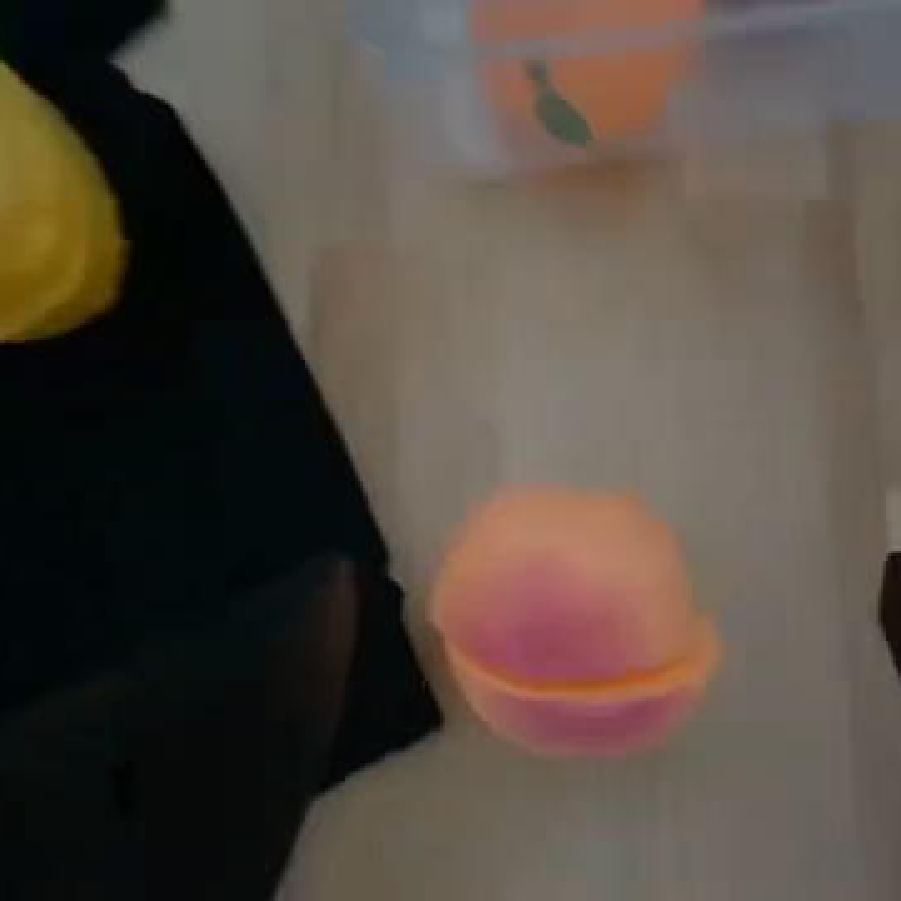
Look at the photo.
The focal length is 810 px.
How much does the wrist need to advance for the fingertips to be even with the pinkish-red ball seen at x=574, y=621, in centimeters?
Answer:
3.5
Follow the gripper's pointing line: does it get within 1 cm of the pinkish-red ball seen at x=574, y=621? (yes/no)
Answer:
no
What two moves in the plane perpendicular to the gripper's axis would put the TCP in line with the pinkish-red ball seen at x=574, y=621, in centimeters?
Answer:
left by 0.6; down by 2.5
